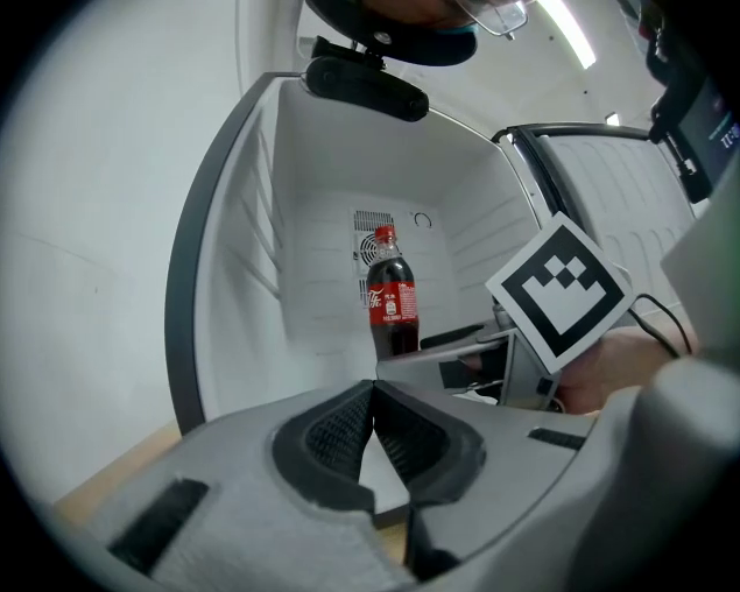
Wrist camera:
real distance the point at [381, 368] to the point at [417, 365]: 0.04 m
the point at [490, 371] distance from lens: 0.10 m
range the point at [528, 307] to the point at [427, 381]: 0.09 m
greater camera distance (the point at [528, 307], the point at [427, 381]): the point at [427, 381]
